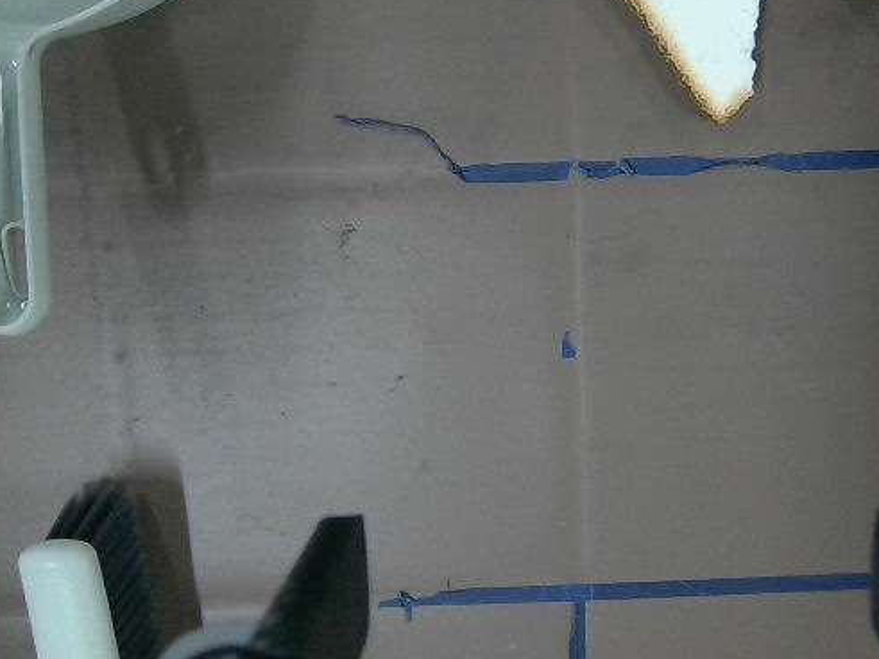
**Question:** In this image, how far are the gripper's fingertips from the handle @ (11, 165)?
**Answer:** 33.2 centimetres

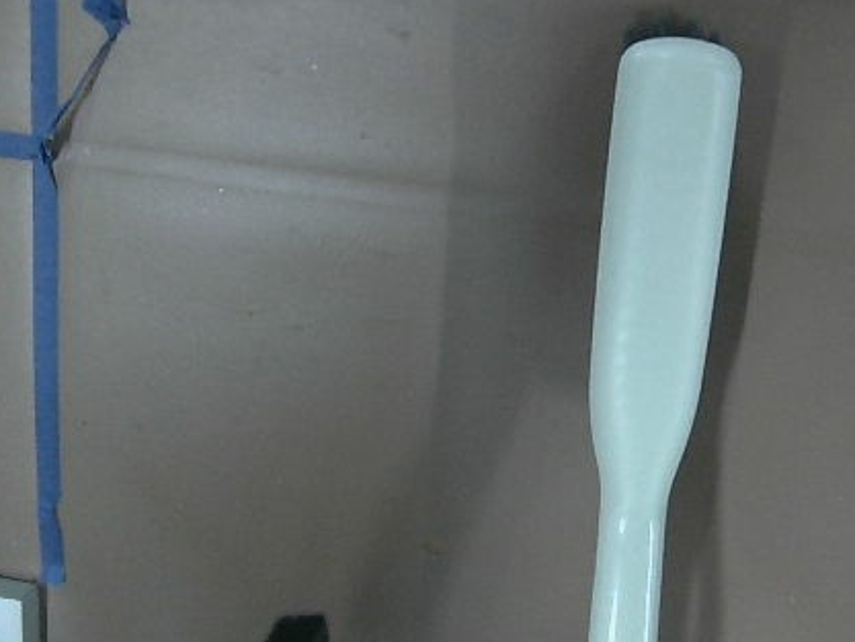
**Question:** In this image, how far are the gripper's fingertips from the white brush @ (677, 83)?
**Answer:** 17.8 centimetres

